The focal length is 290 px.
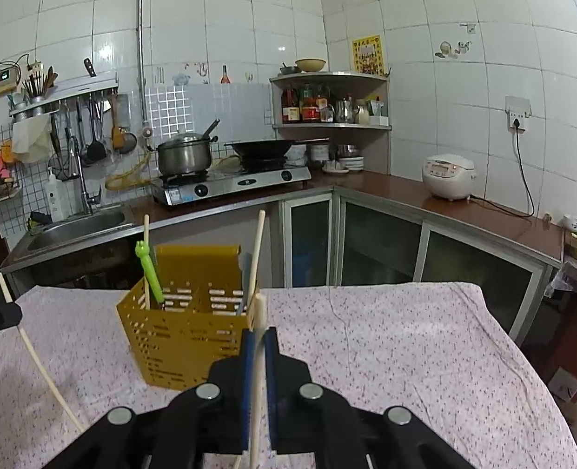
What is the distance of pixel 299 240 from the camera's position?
4.599 ft

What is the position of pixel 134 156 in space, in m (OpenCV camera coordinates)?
(-0.796, -0.430, 1.314)

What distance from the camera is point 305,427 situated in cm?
6.1

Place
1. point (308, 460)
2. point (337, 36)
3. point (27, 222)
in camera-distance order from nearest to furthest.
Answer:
point (308, 460), point (27, 222), point (337, 36)

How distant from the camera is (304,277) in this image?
1505mm

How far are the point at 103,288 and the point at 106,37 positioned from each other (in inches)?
52.15

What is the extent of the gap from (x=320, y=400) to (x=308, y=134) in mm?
1948

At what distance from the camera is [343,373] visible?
0.339 metres

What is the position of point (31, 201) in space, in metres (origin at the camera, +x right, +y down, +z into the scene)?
(-1.306, -0.215, 1.029)

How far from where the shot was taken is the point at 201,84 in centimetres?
143.4

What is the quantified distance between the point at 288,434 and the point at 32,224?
1.534 metres

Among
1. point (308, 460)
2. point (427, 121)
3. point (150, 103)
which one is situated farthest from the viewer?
point (427, 121)

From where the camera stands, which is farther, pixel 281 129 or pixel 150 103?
pixel 281 129

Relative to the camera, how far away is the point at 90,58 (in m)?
1.016

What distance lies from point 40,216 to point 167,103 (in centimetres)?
89.3

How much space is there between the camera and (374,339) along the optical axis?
1.307 feet

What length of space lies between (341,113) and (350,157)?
1.049 feet

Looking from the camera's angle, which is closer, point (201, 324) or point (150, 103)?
point (201, 324)

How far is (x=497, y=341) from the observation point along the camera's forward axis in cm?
35.2

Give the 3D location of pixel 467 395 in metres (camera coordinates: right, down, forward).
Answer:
(0.243, 0.200, 0.278)

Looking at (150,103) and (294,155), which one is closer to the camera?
(150,103)

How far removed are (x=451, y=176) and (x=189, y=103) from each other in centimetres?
138.4

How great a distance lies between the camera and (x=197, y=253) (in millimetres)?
322
